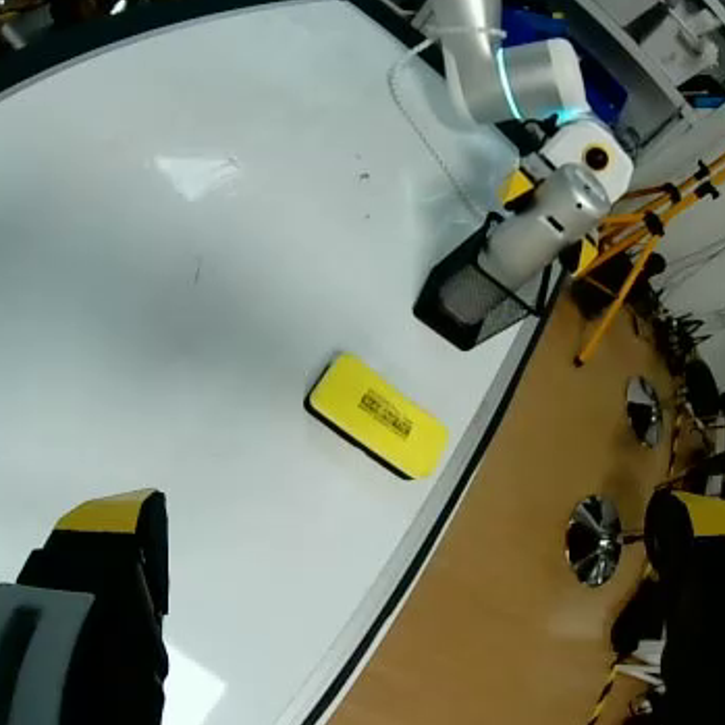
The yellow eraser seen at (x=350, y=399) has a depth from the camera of 31.8 cm.
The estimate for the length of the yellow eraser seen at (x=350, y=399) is 11.2 cm.
